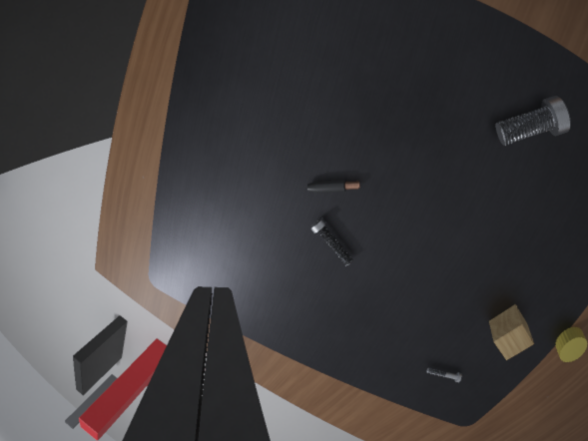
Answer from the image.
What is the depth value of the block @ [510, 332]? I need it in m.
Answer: Approximately 0.222 m.
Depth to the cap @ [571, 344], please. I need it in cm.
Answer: Its depth is about 22.0 cm.
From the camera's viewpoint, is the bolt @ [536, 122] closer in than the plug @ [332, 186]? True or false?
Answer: True
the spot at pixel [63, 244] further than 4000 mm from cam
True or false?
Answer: False
